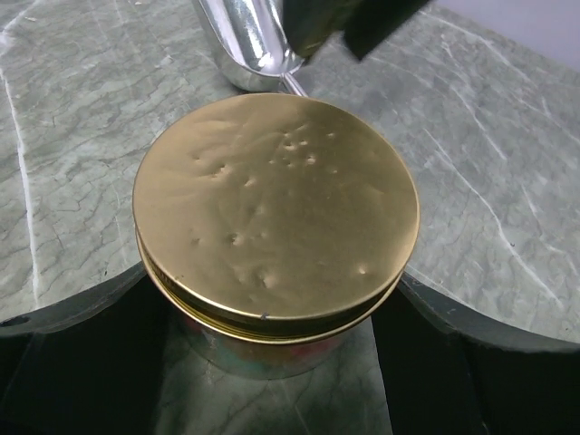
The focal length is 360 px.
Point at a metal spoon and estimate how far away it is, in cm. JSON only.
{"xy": [252, 52], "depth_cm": 23.2}
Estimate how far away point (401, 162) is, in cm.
11.1
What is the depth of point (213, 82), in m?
0.24
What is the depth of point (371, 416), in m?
0.13
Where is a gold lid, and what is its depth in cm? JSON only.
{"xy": [276, 206], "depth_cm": 9.7}
